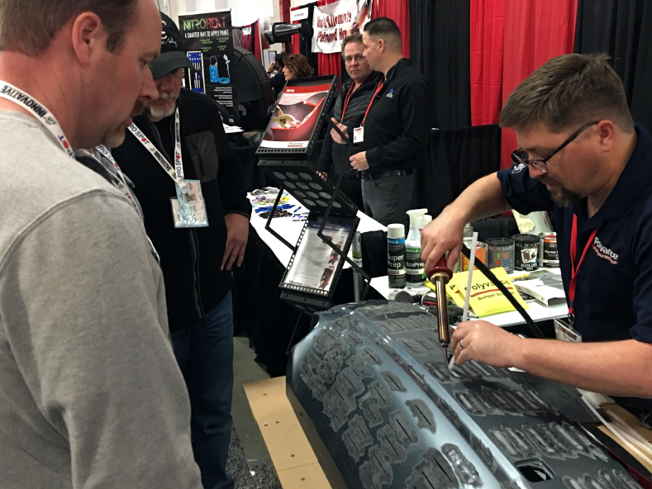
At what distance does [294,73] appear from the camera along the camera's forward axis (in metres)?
5.18

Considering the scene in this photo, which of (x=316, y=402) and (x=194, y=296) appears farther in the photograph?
(x=194, y=296)

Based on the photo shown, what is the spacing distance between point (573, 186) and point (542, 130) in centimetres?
16

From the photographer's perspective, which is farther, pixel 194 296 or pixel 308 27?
pixel 308 27

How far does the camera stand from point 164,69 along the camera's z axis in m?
1.54

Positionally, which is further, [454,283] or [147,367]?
[454,283]

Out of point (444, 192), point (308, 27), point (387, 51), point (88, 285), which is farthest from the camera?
point (308, 27)

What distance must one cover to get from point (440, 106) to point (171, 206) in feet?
12.9

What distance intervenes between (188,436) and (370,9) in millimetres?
5912

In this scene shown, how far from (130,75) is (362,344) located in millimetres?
752

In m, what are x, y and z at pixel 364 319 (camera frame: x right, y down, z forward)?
(0.09, 0.18, 1.35)

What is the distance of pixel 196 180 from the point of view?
1.70 m

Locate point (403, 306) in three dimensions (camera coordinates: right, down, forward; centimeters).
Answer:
(20, 16, 146)

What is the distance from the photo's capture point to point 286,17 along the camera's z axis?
8980mm

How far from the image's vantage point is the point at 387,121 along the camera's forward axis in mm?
3361

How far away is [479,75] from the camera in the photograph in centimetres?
449

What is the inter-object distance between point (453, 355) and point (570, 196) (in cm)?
51

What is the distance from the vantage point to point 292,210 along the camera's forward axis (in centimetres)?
340

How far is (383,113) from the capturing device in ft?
11.0

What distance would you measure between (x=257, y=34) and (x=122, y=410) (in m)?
10.1

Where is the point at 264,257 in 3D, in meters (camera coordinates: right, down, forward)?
(-0.31, 0.06, 2.95)

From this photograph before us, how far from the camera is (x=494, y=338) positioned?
1.15 metres

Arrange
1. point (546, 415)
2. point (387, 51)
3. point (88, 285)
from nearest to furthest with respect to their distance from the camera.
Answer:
point (88, 285)
point (546, 415)
point (387, 51)
